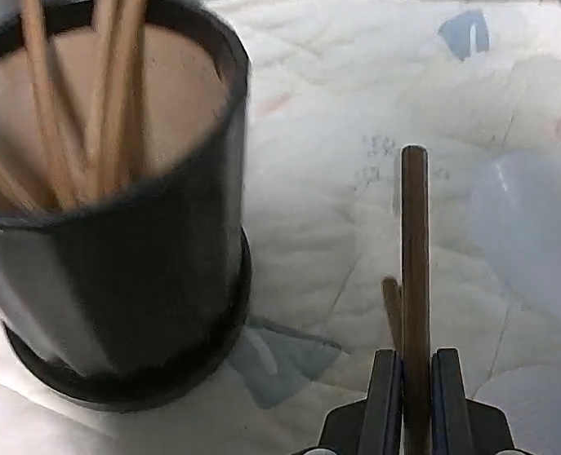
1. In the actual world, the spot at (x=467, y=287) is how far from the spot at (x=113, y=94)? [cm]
17.4 cm
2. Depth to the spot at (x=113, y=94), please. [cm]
16.0 cm
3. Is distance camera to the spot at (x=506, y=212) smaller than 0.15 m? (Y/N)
N
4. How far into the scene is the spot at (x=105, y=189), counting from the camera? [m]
0.166 m
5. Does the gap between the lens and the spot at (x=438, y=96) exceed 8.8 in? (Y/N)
Y
